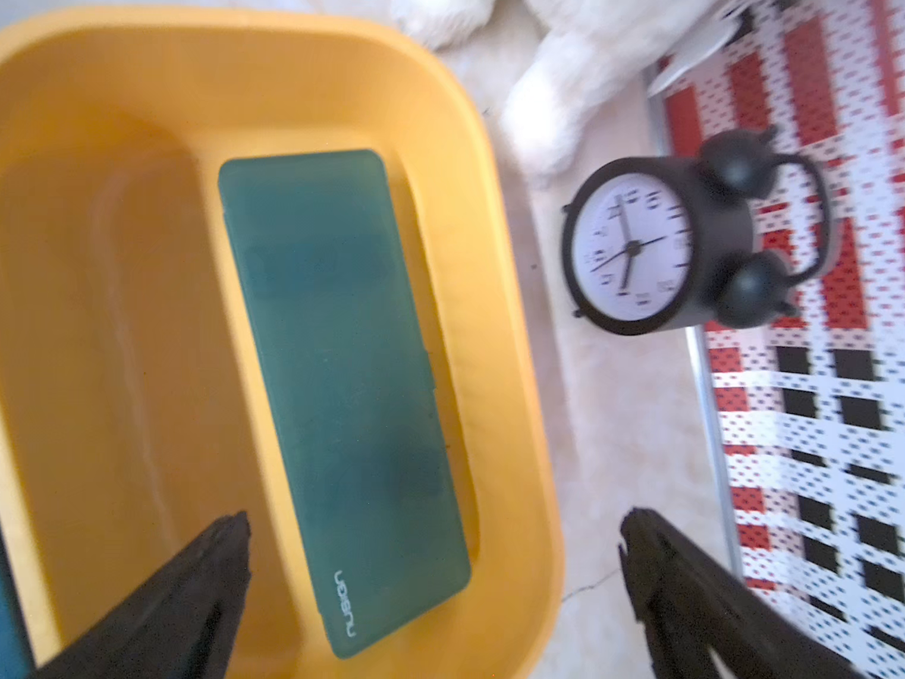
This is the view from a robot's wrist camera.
The alarm clock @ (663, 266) is on the left or the right of the end effector?
Answer:
right
Check whether the yellow tub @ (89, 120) sits less than 10cm away from the jaw tips. (Y/N)
Answer:
N
How far would my fingertips travel in a straight line to get to the green case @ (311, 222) (centimetres)? Leave out the unit.
Answer:
12.7
